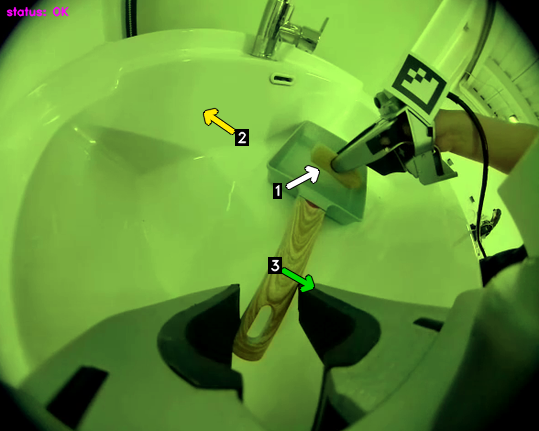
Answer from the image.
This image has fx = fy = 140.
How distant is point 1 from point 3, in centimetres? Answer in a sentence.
Going straight from point 3 to point 1 covers 23.1 centimeters.

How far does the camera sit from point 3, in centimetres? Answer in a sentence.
The distance between the camera and point 3 comes out to 8.0 centimeters.

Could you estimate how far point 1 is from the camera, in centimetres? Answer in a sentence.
The distance between the camera and point 1 comes out to 25.8 centimeters.

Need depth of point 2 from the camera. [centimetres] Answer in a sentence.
Point 2 lies at roughly 15.7 centimeters from the camera.

